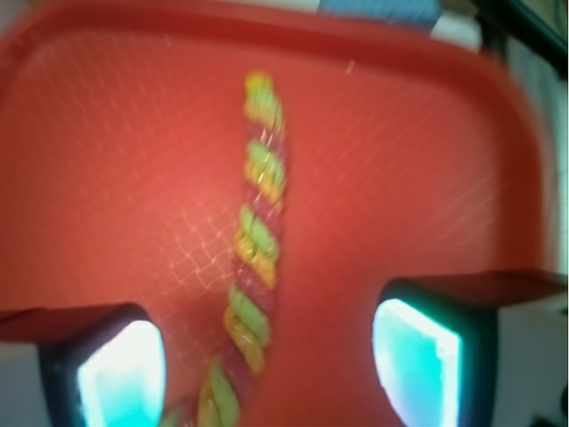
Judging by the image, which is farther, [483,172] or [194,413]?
[483,172]

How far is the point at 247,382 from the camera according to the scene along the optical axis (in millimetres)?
116

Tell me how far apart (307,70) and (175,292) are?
0.12m

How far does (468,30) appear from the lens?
16.2 centimetres

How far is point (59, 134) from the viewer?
5.40 inches

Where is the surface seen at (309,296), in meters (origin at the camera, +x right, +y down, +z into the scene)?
(0.017, 0.034, 0.127)

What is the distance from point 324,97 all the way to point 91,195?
0.12m

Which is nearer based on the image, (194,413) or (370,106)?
(194,413)

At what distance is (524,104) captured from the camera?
0.14 m

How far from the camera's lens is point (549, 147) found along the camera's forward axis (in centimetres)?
13.6

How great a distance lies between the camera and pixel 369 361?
0.12m

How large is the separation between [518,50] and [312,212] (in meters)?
0.16

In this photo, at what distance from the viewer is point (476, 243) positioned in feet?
0.44

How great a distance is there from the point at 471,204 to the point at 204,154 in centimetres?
13.1

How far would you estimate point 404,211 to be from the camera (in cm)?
13.5

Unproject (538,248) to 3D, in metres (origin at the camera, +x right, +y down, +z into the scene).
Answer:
(0.124, 0.014, 0.124)

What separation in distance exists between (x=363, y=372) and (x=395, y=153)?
10.1cm

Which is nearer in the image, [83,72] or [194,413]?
[194,413]

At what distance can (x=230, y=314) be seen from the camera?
0.12m

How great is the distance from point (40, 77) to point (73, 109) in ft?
0.10

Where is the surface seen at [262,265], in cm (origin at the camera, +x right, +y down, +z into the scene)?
(-0.3, 2.0, 12.2)
